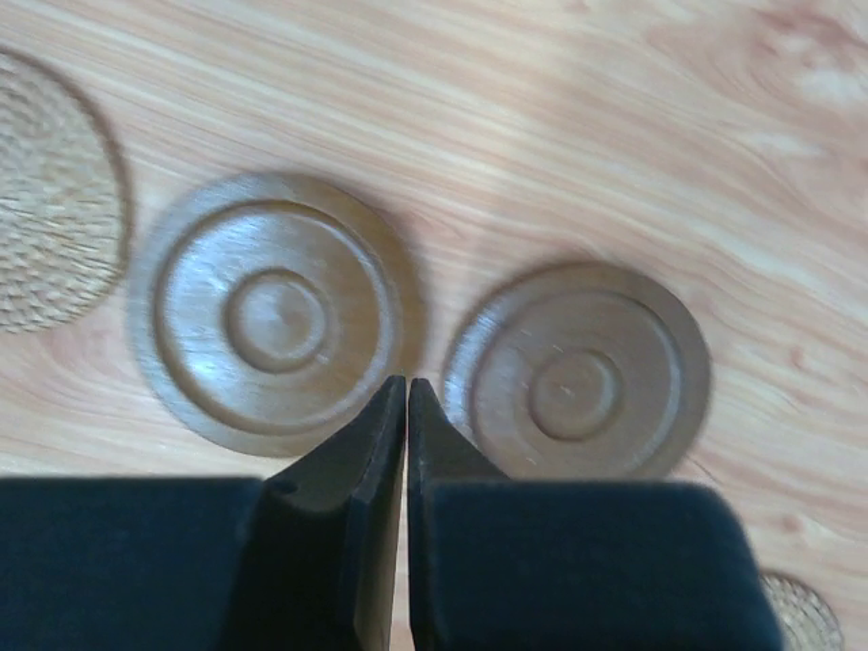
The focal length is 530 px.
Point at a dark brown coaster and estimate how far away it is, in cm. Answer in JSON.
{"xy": [577, 376], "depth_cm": 21.1}
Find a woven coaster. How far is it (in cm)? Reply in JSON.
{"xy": [64, 224], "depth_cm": 18.7}
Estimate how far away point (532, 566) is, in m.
0.031
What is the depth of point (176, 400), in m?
0.205
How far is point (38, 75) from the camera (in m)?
0.175
